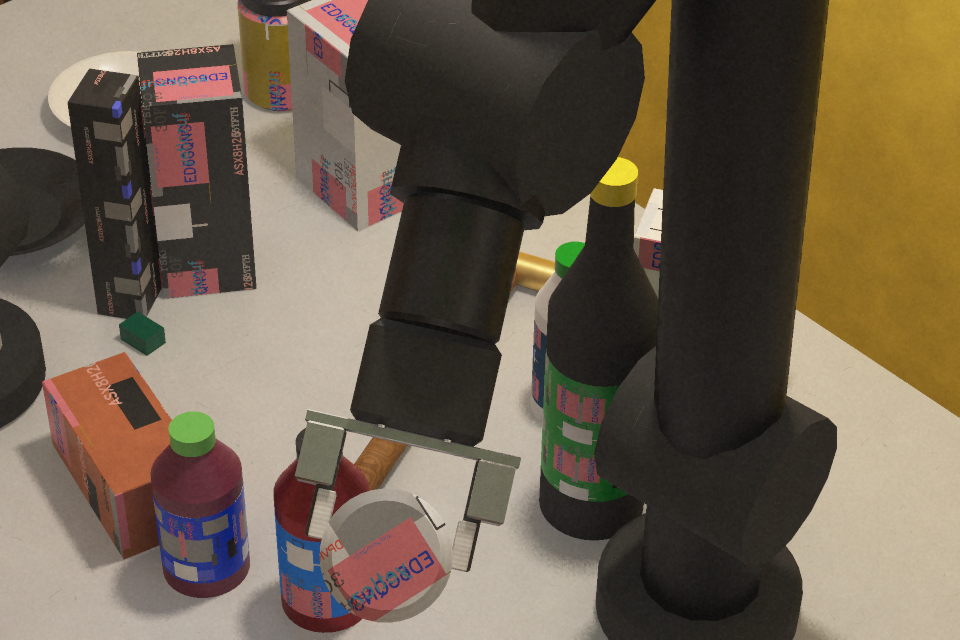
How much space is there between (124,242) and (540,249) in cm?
34.8

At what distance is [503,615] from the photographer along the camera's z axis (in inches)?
56.48

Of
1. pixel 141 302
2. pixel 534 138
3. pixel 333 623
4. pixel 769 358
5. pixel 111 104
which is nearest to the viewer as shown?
pixel 534 138

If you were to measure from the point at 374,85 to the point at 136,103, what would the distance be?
52.9 cm

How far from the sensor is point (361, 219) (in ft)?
5.713

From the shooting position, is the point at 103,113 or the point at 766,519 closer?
the point at 766,519

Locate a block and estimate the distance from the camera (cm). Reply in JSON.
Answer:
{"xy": [142, 333], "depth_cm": 162.4}

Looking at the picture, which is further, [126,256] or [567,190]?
[126,256]

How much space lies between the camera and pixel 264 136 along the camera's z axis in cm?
184.6

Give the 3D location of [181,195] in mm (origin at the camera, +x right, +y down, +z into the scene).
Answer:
(-231, -96, 1614)

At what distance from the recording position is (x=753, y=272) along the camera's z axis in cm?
117.7

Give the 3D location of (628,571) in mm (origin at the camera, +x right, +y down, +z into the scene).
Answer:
(101, 171, 1420)

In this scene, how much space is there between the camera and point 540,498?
150.5 centimetres

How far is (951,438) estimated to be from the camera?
1.571m

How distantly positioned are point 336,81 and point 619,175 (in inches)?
16.54

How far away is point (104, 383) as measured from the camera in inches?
59.40

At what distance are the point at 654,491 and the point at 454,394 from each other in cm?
29.8

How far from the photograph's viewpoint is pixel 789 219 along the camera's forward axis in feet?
3.815
